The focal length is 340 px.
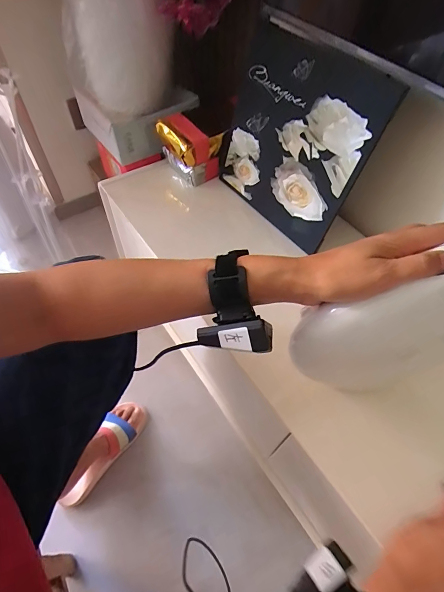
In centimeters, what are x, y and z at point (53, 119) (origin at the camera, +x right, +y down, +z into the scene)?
(-46.3, -48.5, 93.3)

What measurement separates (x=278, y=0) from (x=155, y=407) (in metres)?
0.96

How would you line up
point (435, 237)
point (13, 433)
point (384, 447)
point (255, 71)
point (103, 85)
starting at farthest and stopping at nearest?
point (103, 85)
point (255, 71)
point (384, 447)
point (13, 433)
point (435, 237)

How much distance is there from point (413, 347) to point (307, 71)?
18.06 inches

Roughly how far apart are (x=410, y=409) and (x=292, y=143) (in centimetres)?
47.9

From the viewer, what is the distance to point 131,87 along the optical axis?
0.77m

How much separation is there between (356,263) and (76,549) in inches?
31.08

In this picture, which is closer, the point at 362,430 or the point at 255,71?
the point at 362,430

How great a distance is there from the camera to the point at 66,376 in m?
0.41

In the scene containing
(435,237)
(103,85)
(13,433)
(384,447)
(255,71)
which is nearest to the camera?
(435,237)

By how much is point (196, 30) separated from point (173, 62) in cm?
9.6

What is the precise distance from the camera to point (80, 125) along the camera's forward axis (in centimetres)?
97.4

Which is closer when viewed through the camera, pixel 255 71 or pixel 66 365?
pixel 66 365

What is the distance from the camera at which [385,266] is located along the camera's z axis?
27.7 cm

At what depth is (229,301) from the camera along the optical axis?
315 millimetres

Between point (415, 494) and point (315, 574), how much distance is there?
17.8 centimetres

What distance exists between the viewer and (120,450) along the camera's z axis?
771mm

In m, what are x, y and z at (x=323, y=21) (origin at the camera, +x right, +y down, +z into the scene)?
(0.306, -0.832, 1.030)

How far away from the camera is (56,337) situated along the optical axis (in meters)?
0.31

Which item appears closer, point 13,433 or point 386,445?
point 13,433

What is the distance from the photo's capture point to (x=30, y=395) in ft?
1.32

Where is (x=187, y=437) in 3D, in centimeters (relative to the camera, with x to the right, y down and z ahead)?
(-8.8, 36.1, 85.7)

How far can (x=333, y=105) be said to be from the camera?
53.4cm
